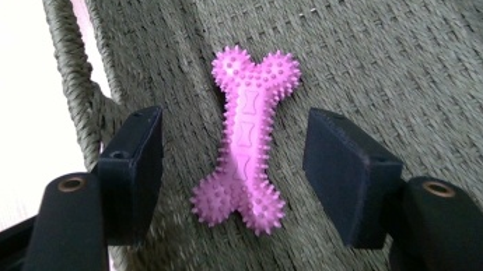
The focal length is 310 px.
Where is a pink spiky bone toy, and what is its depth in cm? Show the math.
Pixel: (235, 187)
Edges: (237, 210), (254, 63)
Size in pixels = sqrt((254 - 237)^2 + (210 - 63)^2) = 148 px
True size ≈ 9.3 cm
Depth = focal length * true size / size in pixels = 310 * 9.3 / 148 = 19.5 cm
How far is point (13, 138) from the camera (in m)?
0.254
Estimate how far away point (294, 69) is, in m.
0.198
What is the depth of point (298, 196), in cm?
20.2
